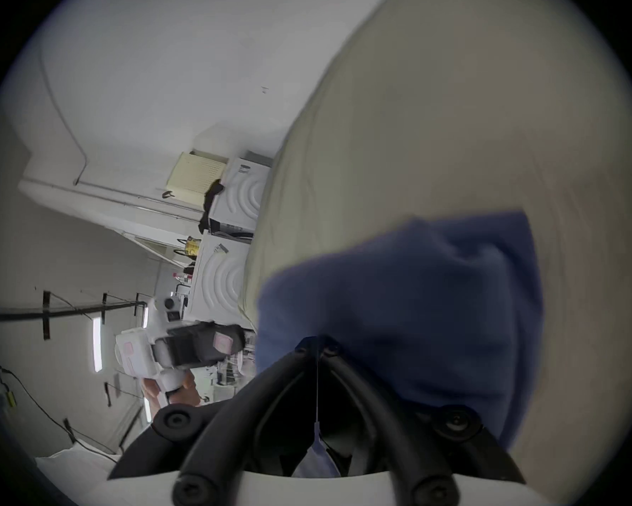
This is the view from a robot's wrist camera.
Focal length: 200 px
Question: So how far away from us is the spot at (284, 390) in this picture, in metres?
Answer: Roughly 0.065 metres.

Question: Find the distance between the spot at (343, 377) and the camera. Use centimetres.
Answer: Its depth is about 7.2 centimetres.

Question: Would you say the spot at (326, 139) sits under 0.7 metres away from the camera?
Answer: yes

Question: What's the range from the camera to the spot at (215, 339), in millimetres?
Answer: Looks like 183 millimetres.

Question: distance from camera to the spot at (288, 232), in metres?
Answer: About 0.438 metres.

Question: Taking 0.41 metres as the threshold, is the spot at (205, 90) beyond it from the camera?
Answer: yes

